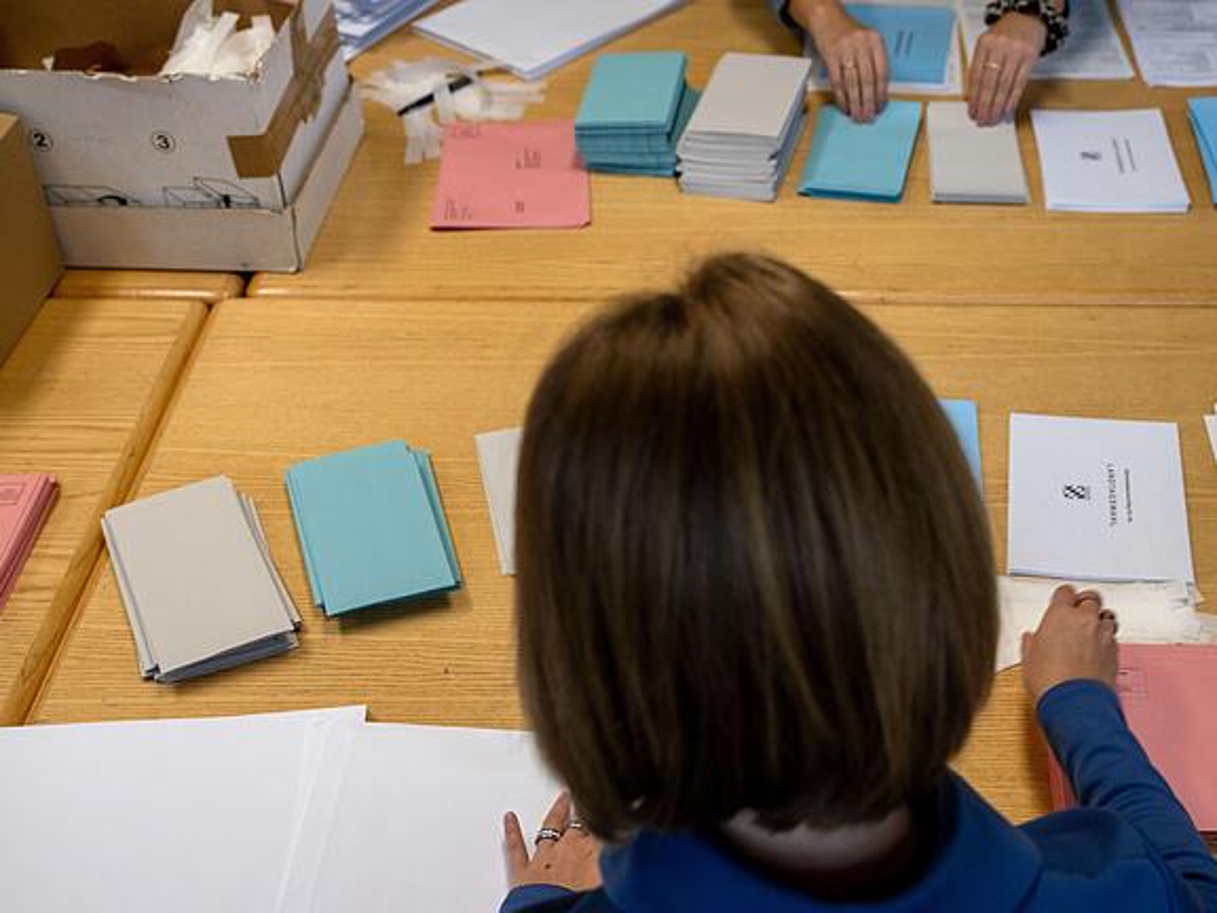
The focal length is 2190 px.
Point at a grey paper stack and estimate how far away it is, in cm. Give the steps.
Pixel: (197, 582)
Edge pixels: (153, 495), (241, 662)
Apparent size = √((241 - 153)² + (662 - 495)²) = 189 px
True size ≈ 14.4 cm
Distance from the camera = focal length × true size / apparent size = 2190 × 14.4 / 189 = 166.9 cm
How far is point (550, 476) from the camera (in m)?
1.21
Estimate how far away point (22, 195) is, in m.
1.89
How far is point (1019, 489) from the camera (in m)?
1.75
